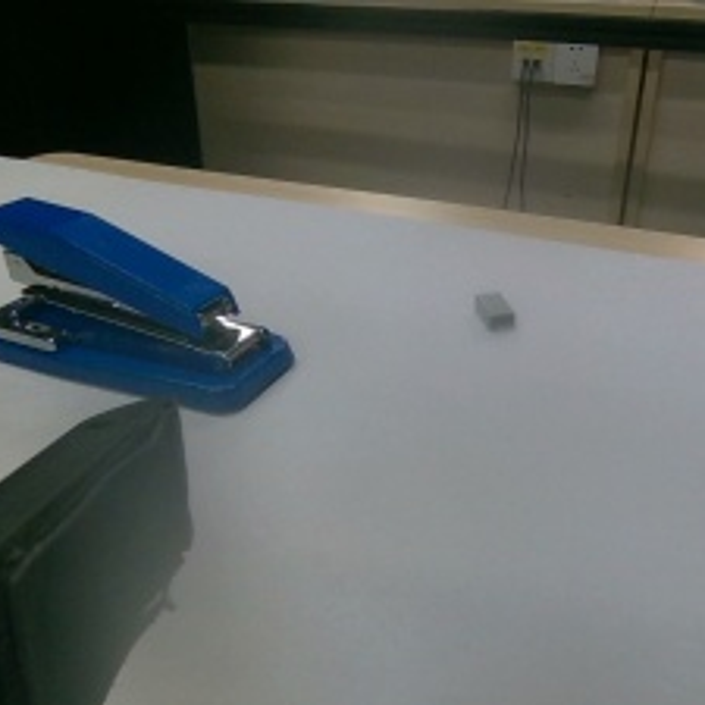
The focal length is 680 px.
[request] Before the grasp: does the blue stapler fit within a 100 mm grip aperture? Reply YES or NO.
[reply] YES.
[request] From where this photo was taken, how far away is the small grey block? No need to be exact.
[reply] 319 mm.
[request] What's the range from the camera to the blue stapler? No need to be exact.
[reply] 276 mm.
